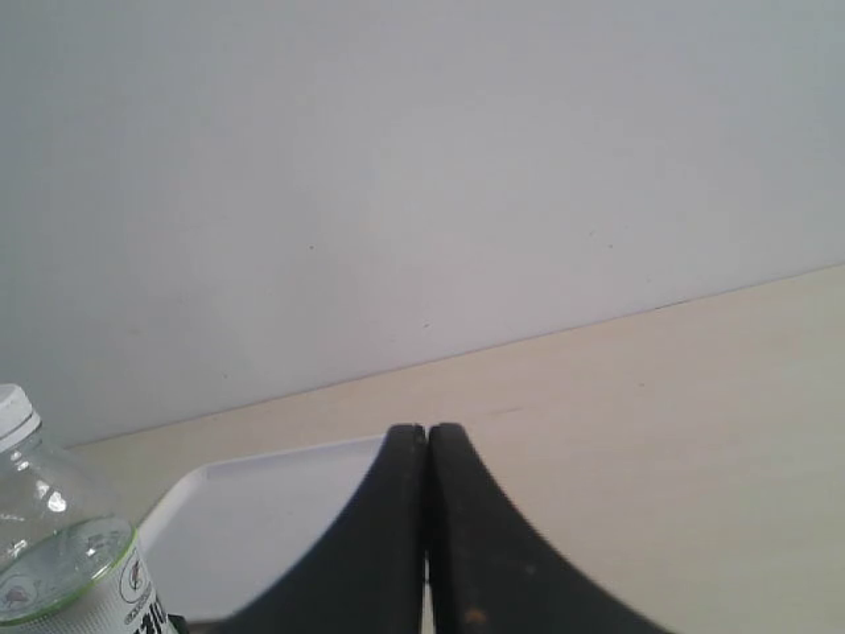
How far left or right of the fingertips is the bottle?
=> Should be 0.151m to the left.
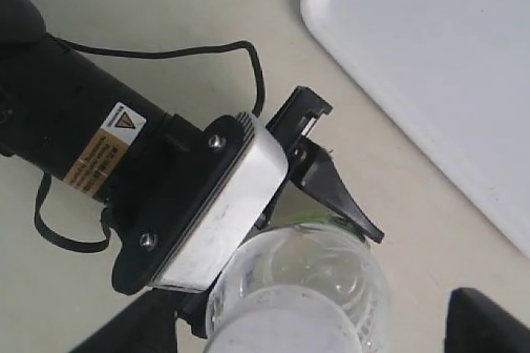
How far left or right of the fingertips is the white tray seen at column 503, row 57?
=> Should be 0.130m to the right.
